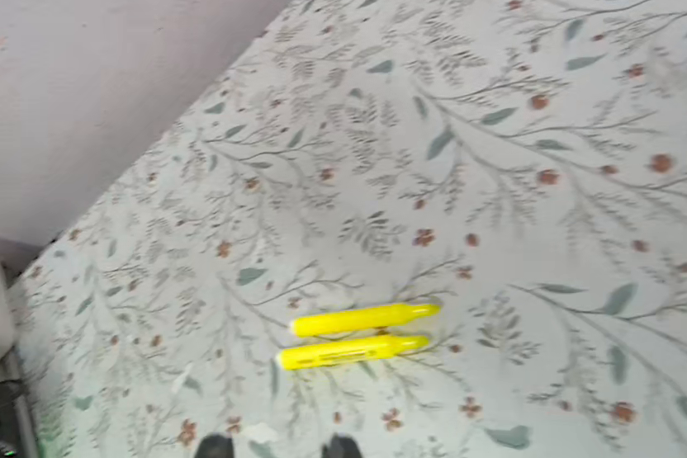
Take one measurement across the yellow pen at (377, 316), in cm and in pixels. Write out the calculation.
Physical size ≈ 12.0 cm
Edge pixels: (291, 329), (440, 308)
Size in the image = √((440 - 291)² + (329 - 308)²) = 150 px
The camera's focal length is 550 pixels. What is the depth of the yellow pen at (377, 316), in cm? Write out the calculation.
Depth = focal length × physical size / size in the image = 550 × 12.0 / 150 = 44.0 cm
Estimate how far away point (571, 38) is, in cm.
50.4
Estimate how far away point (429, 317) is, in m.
0.421
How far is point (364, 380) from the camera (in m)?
0.418
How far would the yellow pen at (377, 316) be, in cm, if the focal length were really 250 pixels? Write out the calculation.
Depth = focal length × physical size / size in the image = 250 × 12.0 / 150 = 20.0 cm
